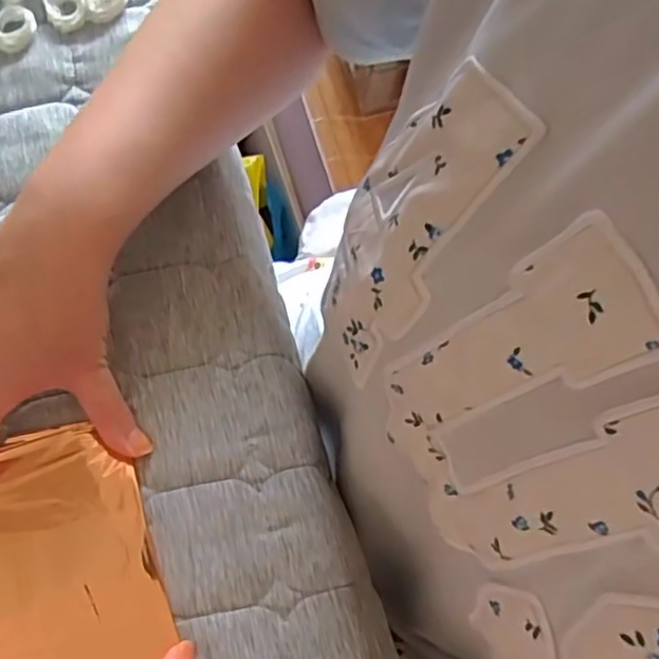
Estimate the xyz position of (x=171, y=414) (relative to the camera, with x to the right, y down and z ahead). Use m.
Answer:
(-0.089, 0.048, 0.359)

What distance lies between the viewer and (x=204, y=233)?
0.40 meters

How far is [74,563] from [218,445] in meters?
0.10

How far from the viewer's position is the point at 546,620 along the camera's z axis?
0.843 feet

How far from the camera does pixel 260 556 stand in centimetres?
33.9

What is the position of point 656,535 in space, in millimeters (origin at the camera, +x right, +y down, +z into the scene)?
(96, 65, 223)

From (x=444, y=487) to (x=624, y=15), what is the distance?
172mm

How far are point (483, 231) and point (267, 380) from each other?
165mm

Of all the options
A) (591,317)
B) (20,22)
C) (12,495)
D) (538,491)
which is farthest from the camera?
(20,22)

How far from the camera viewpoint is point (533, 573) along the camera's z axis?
259 millimetres

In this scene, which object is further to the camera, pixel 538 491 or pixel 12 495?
pixel 12 495

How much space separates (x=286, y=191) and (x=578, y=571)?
0.83 metres

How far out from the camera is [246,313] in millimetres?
392

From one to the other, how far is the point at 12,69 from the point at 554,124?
0.35 meters

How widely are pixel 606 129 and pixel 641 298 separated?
0.05 meters

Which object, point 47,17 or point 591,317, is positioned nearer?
point 591,317

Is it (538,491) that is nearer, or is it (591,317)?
(591,317)

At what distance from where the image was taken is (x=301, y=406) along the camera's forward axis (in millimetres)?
381

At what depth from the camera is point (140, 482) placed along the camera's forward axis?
34.7 centimetres

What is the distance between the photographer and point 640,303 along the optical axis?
0.716 feet

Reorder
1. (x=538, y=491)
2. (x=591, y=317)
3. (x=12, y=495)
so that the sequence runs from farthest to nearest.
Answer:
1. (x=12, y=495)
2. (x=538, y=491)
3. (x=591, y=317)

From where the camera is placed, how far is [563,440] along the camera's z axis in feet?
0.80

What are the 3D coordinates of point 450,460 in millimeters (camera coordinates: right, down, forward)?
(45, 55, 282)
